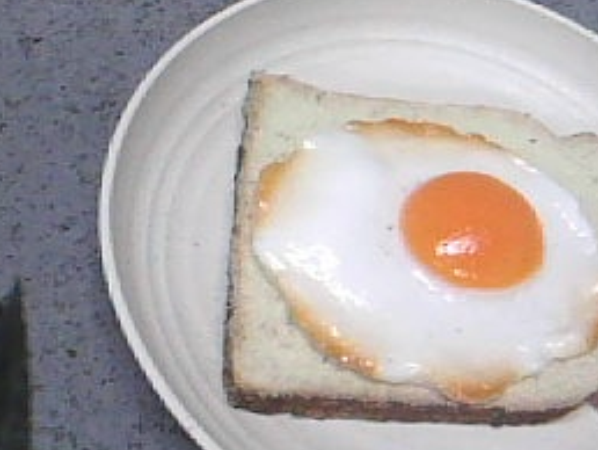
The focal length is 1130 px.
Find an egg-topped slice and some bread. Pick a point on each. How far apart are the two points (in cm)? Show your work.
Egg-topped slice: at (434, 263), depth ~ 31.5 cm
Bread: at (274, 372), depth ~ 29.5 cm
Gap across the image ~ 5.0 cm
Depth gap = 31.5 - 29.5 = 2.0 cm
Straight-line distance = sqrt(gap across the image**2 + depth gap**2) = sqrt(5.0**2 + 2.0**2) = 5.4 cm
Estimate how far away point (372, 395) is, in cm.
29.6
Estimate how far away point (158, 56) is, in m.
0.375
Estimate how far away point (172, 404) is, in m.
0.276
